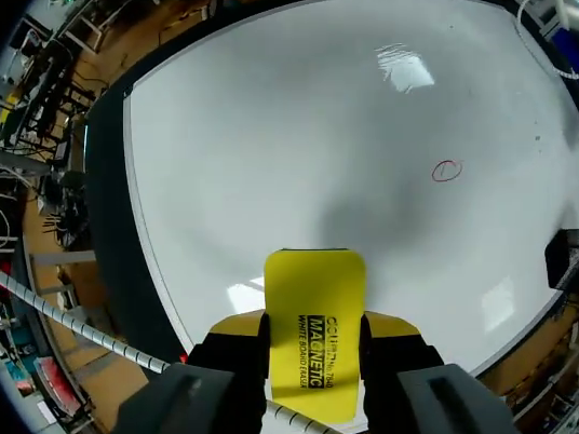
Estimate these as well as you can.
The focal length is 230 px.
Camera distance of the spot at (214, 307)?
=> 0.217 m or so.
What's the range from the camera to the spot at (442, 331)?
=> 0.179 m.
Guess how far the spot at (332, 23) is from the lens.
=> About 0.218 m.
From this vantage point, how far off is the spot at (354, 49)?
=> The spot at (354, 49) sits about 0.211 m away.
